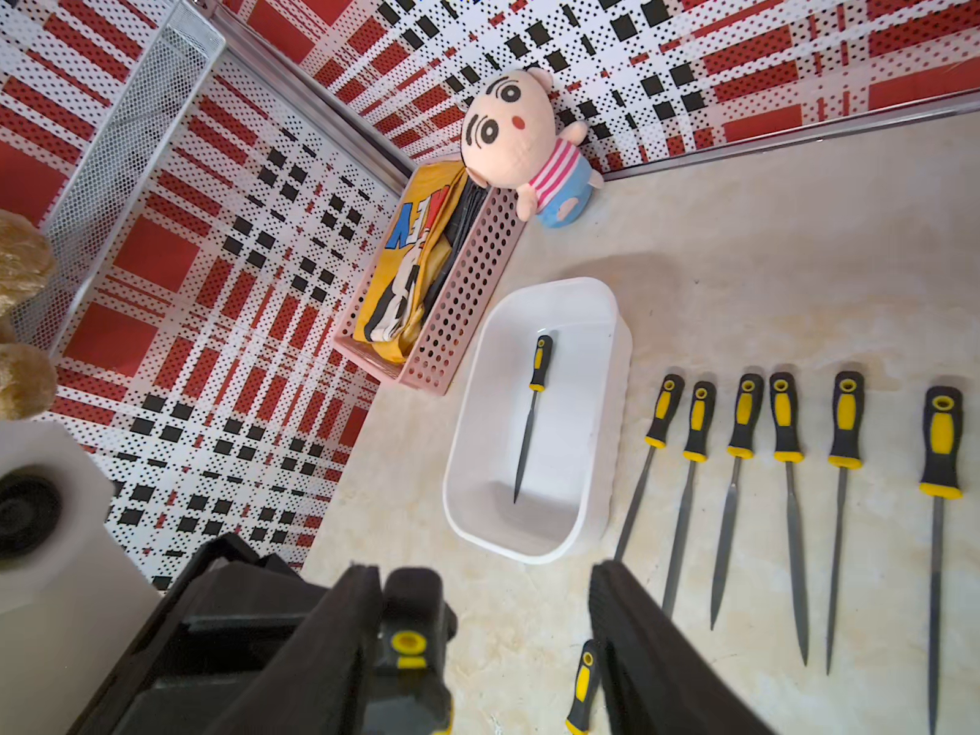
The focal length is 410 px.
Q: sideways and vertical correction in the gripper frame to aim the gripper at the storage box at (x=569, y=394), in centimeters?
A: 9.4 to the right / 13.9 down
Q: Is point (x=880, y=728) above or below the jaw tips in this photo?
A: below
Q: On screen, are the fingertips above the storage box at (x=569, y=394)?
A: no
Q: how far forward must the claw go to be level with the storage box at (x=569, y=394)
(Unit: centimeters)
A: 32.0
